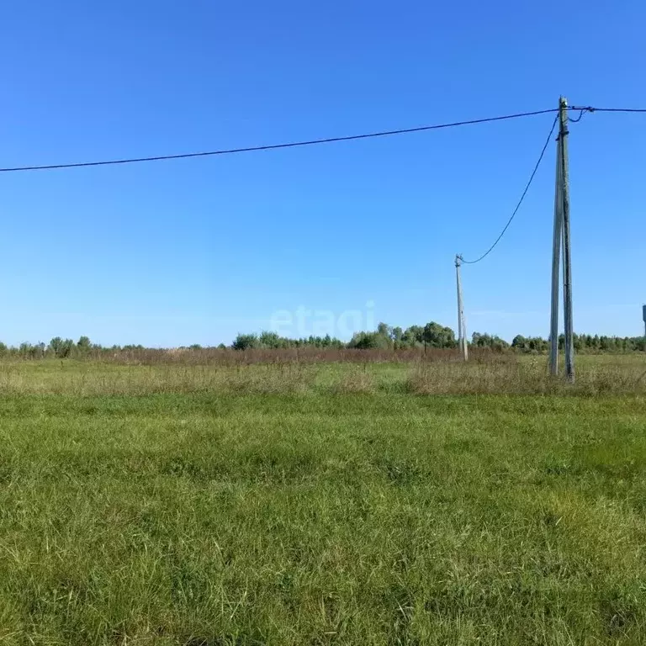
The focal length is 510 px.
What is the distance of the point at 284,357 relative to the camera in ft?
98.0

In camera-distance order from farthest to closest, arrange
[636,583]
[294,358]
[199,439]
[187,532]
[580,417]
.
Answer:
[294,358]
[580,417]
[199,439]
[187,532]
[636,583]

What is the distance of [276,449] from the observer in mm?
6160

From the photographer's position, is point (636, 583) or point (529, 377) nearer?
point (636, 583)

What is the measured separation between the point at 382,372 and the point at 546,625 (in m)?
18.3

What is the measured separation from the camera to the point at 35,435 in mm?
7031

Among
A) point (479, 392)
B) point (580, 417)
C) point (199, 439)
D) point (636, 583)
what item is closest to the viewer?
point (636, 583)

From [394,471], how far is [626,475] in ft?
8.09

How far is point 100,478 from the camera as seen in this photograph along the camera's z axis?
507 centimetres

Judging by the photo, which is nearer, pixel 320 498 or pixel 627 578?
pixel 627 578

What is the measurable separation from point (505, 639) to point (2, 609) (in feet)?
8.21

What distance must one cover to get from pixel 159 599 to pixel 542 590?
82.3 inches

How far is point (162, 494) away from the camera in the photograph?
4570 millimetres

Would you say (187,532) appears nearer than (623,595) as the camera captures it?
No

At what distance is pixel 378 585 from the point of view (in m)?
2.88

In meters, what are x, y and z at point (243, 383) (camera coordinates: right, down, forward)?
(-2.16, 1.66, 13.84)

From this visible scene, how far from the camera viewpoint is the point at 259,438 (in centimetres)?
683

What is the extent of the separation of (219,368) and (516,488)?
47.3 ft

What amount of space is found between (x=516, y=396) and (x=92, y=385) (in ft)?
35.8

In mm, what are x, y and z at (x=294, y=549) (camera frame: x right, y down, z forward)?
(-187, 1502, 3365)

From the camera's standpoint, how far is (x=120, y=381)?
14164 millimetres

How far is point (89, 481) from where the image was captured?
16.2ft

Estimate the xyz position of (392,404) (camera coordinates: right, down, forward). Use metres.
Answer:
(1.52, 1.78, 11.16)
